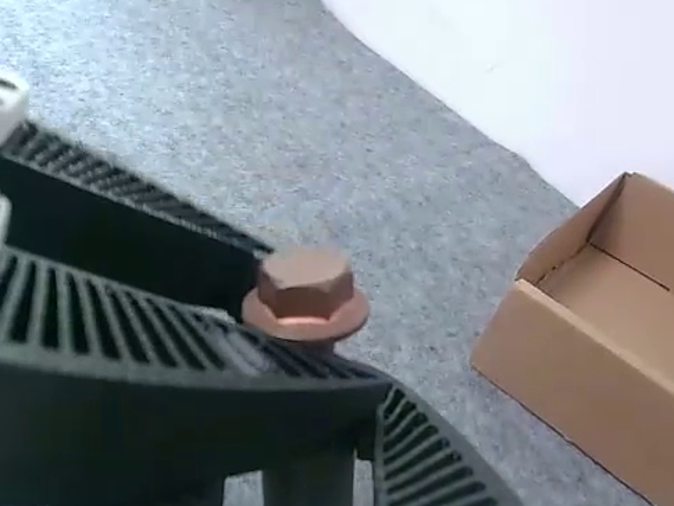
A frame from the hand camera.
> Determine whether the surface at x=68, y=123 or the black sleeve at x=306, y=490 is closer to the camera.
The black sleeve at x=306, y=490.
